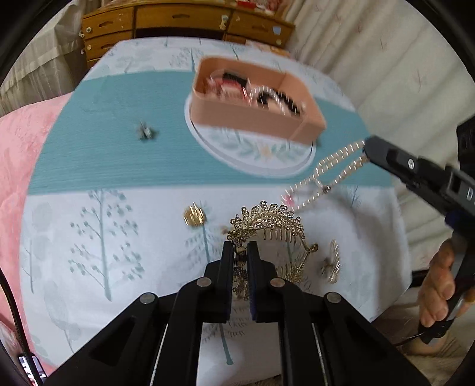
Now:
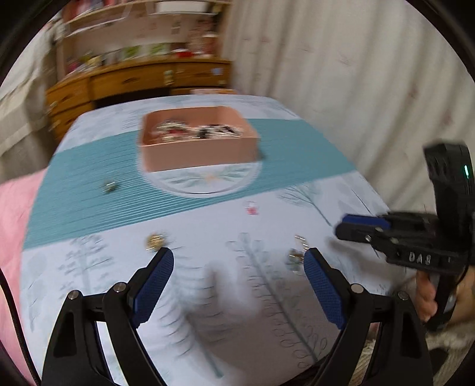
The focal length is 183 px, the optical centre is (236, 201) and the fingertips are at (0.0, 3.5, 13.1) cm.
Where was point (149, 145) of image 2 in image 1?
[206, 96]
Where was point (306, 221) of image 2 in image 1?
[344, 228]
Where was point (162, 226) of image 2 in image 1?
[202, 197]
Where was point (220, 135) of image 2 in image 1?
[281, 104]
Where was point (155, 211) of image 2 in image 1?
[196, 176]
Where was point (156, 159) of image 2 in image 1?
[208, 113]
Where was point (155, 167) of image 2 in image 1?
[203, 121]
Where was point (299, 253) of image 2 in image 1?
[331, 263]
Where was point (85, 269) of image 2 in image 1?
[104, 233]
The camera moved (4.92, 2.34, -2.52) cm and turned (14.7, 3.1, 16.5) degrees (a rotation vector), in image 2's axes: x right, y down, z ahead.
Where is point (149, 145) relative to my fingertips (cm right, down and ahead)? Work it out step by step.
Same point in image 1: (206, 96)
Lens distortion: too large to triangulate
Depth ≈ 21.3 cm
Right of the camera ≈ -11.4 cm
Down from the camera ≈ -7.3 cm
Offset = (right, down, depth) − fingertips = (-11.4, -7.3, 21.3) − (0.0, 3.5, 13.1) = (-11.4, -10.8, 8.2) cm
Between the fingers? no
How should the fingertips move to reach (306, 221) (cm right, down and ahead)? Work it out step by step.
Same point in image 1: (344, 228)
Lens distortion: too large to triangulate
Depth ≈ 23.6 cm
Right of the camera ≈ 9.6 cm
Down from the camera ≈ 2.7 cm
Offset = (right, down, depth) − fingertips = (9.6, 2.7, 23.6) − (0.0, 3.5, 13.1) = (9.6, -0.8, 10.5) cm
Between the fingers? no
